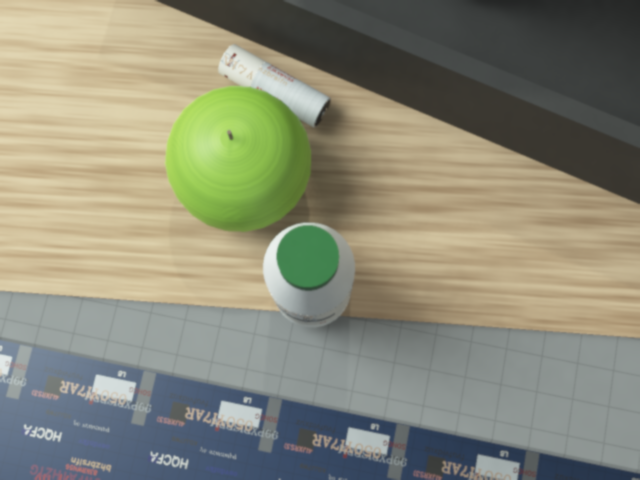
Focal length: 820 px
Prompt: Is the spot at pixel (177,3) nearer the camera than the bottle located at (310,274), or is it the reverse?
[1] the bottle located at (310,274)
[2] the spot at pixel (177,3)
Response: [1] the bottle located at (310,274)

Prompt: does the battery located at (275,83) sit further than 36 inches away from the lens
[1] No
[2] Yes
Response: [1] No

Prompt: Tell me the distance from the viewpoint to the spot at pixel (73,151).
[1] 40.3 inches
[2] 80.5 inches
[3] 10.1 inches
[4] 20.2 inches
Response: [4] 20.2 inches

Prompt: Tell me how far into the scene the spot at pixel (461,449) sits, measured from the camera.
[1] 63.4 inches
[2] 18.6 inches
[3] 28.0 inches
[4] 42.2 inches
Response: [4] 42.2 inches

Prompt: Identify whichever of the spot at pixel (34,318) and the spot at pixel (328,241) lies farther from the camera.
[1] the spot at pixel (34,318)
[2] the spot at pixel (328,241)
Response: [1] the spot at pixel (34,318)

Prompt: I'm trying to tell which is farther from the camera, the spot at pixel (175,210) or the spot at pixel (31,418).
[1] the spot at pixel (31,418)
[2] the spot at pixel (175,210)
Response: [1] the spot at pixel (31,418)

